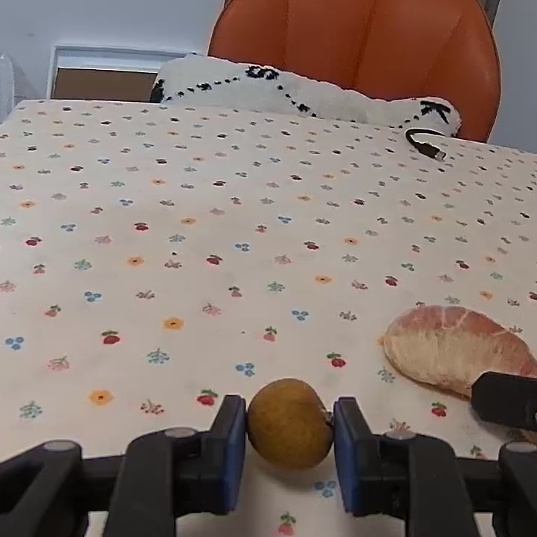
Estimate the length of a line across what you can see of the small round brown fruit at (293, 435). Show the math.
Actual size ≈ 2.7 cm
Endpoints: (266, 384), (311, 468)
Size in pixels = √((311 − 266)² + (468 − 384)²) = 95 px
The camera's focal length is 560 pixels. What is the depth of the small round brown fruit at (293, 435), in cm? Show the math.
Depth = focal length × actual size / size in pixels = 560 × 2.7 / 95 = 15.9 cm
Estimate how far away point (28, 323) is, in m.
0.202
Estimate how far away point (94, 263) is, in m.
0.243
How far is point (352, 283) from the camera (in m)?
0.272
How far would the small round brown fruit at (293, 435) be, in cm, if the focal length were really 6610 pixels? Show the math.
Depth = focal length × actual size / size in pixels = 6610 × 2.7 / 95 = 187.9 cm
